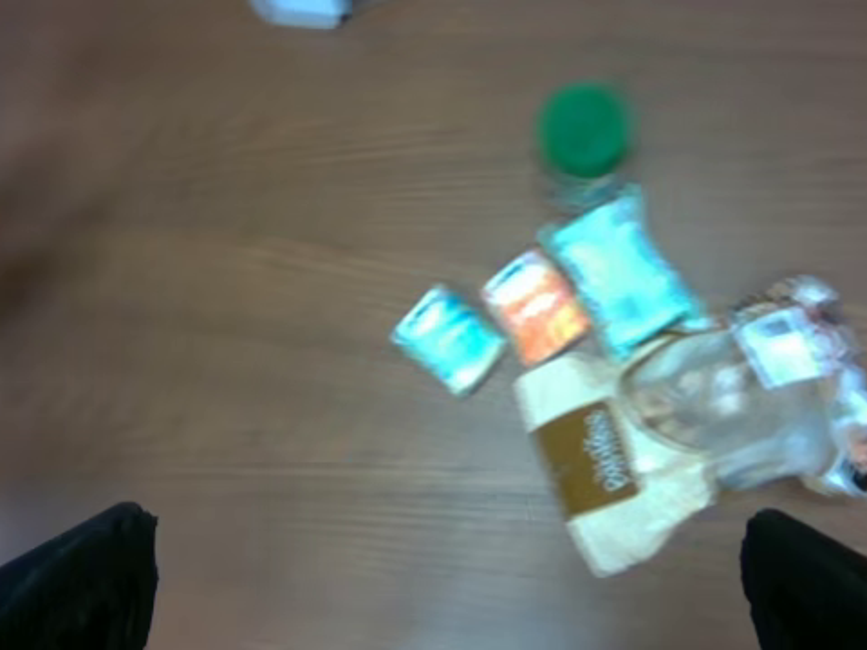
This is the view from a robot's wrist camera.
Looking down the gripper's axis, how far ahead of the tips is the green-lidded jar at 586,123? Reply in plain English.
The gripper's remaining advance to be level with the green-lidded jar at 586,123 is 13.7 in.
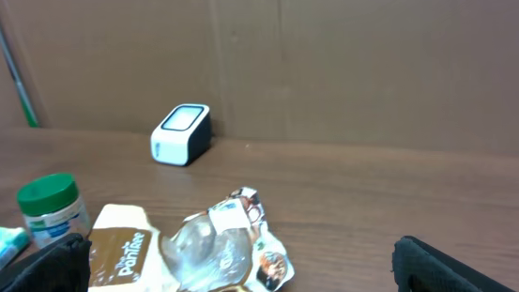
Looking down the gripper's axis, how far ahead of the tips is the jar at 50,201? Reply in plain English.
The gripper's remaining advance to be level with the jar at 50,201 is 9.0 in.
